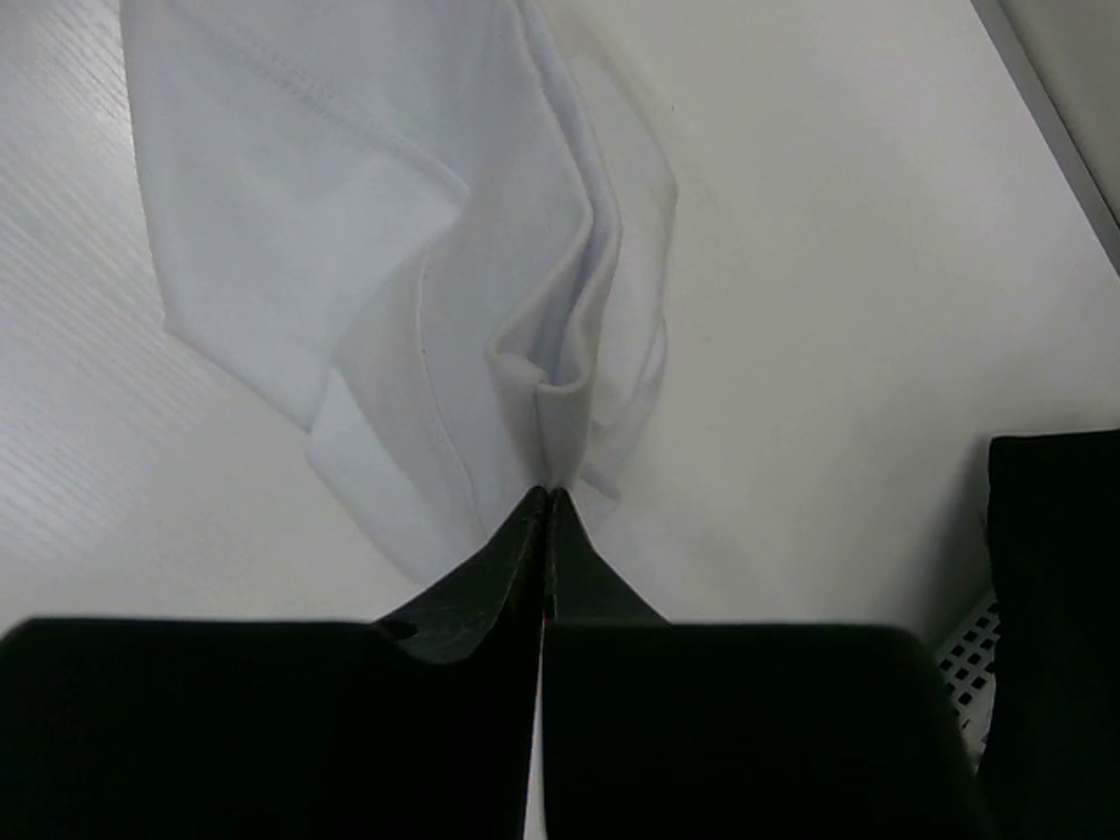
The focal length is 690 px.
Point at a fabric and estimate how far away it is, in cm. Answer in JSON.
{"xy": [387, 210], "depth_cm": 26.8}
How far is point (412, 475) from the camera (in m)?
0.283
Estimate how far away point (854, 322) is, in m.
0.346
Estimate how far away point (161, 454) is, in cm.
26.7
